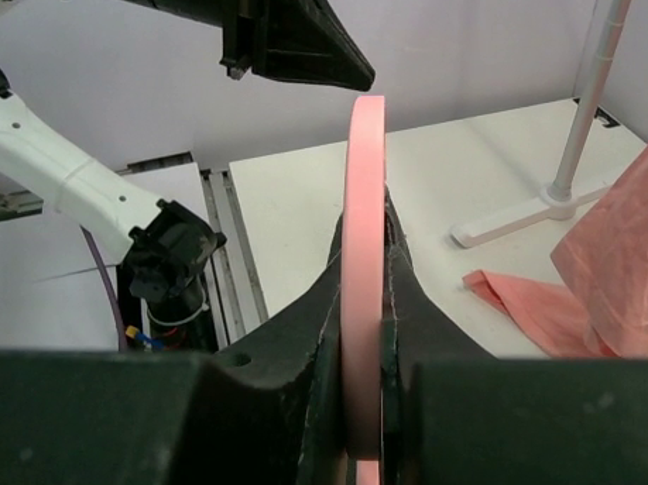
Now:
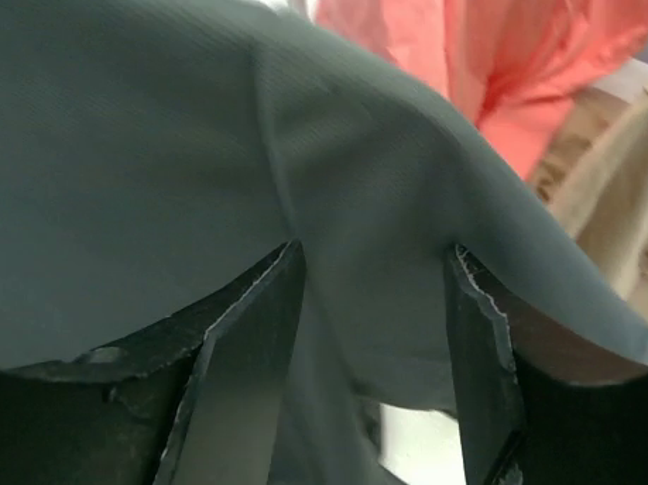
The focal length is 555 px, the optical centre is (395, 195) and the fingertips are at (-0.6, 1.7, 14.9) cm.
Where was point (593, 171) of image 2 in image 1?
out of view
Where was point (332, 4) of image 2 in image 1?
[616, 202]
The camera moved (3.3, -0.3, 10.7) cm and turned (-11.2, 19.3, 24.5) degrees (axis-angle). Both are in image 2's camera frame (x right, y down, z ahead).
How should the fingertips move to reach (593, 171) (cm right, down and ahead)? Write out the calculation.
In image 1: out of view, so can't triangulate
Estimated depth ≈ 26.6 cm
Right of the camera = (x − centre x) × depth / focal length = (593 − 395) × 26.6 / 555 = 9.5 cm
Down from the camera = (y − centre y) × depth / focal length = (171 − 195) × 26.6 / 555 = -1.2 cm
From the fingertips = (right, down, depth) − fingertips = (9.5, -1.2, 26.6) − (-0.6, 1.7, 14.9) = (10.1, -2.9, 11.7) cm
Between the fingers? no
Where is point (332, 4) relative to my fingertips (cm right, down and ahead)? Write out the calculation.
In image 1: (616, 202)
Lens distortion: small
With the camera's turn undone = (616, 202) rotated by (11.2, -19.3, -24.5) degrees = (388, 47)
Shift in x = 388 − 332 = 56 px
Pixels from centre = 388 − 395 = -7 px
Depth = (focal length × move right − pixels from centre × move ahead) / shift = (555 × 3.3 − (-7) × 10.7) / 56 = (1831.5 − (-74.9)) / 56 = 1906.4 / 56 = 34.0 cm
Right of the camera = (x − centre x) × depth / focal length = (332 − 395) × 34.0 / 555 = -3.9 cm
Down from the camera = (y − centre y) × depth / focal length = (4 − 195) × 34.0 / 555 = -11.7 cm
From the fingertips = (right, down, depth) − fingertips = (-3.9, -11.7, 34.0) − (-0.6, 1.7, 14.9) = (-3.3, -13.4, 19.1) cm
Between the fingers? no
